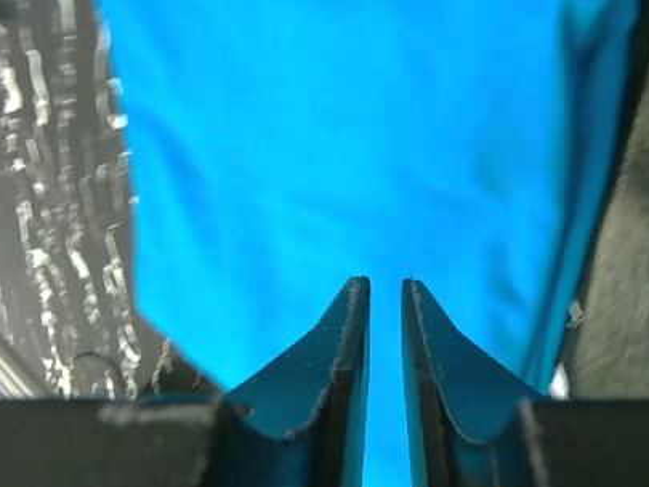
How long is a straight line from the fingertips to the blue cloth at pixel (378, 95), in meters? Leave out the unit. 0.073
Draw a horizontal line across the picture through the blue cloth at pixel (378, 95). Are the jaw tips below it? yes
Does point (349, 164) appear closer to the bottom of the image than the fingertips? no
